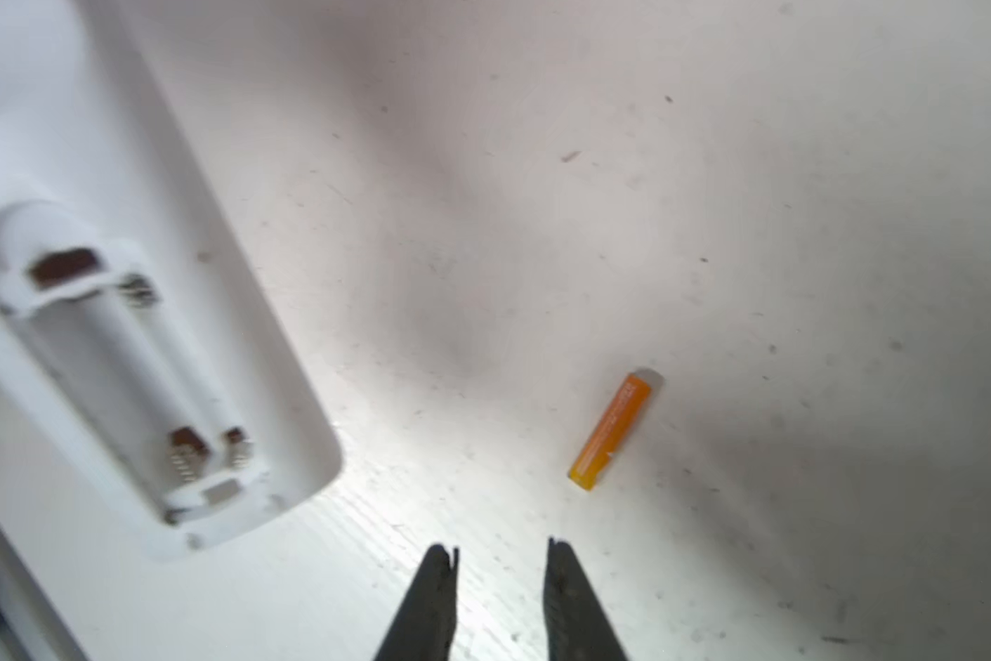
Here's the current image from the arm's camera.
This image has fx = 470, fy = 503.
- Dragging a cursor across the photo from the left edge to the right edge, which would it pass first, the remote control or the batteries?
- the remote control
- Sweeping your eyes across from the left edge, would the remote control be seen before or after the midpoint?
- before
- Suppose someone stood far beyond both objects, looking straight back toward the camera. Which would be nearer to them, the batteries or the remote control?
- the batteries
- In a sideways sweep starting at the far right edge of the camera view, does the gripper line up with the batteries before or after its current spot?
- before
- A scan reads the image's pixels row by row starting from the top. Which does it reach first, the batteries or the remote control?
- the remote control
- With fake shallow focus locked on the nearest part of the scene, which of the remote control or the batteries would look crisper?
- the remote control
